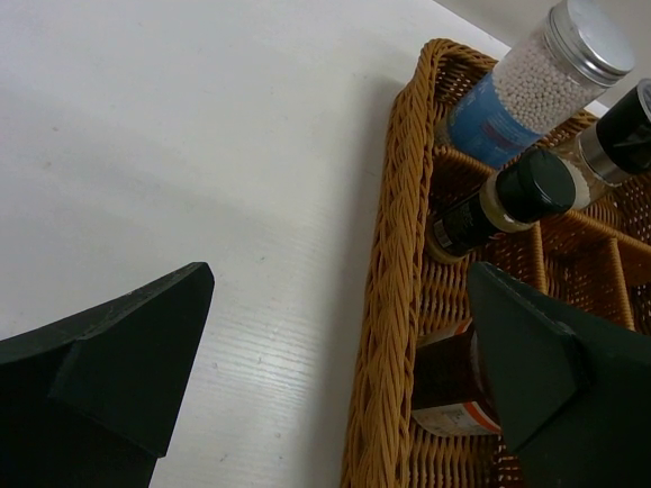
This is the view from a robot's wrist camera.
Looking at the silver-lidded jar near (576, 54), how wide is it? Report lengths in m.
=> 0.056 m.
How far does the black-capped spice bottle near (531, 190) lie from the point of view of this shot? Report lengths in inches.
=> 9.5 in.
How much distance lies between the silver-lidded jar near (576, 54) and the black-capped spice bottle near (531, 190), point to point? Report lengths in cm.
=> 8.1 cm.
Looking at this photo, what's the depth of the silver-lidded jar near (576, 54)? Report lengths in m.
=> 0.244 m.
